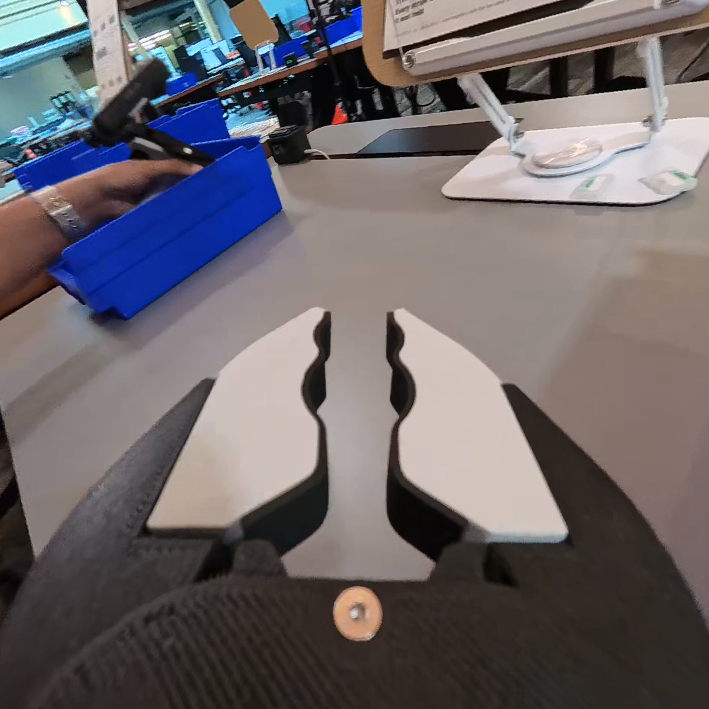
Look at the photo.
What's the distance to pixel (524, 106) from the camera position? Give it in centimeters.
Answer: 57.1
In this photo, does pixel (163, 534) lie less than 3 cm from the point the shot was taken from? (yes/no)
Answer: No.
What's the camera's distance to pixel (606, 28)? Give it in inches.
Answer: 9.7
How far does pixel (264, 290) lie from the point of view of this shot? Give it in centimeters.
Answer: 42.6
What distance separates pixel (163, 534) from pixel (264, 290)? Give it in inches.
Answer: 14.9
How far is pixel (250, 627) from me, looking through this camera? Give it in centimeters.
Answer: 5.1
